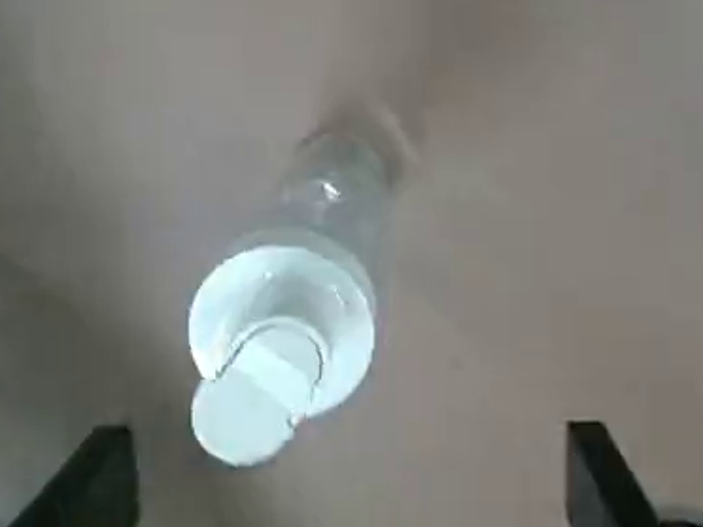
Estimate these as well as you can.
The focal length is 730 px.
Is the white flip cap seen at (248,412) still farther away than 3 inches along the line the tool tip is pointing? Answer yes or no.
no
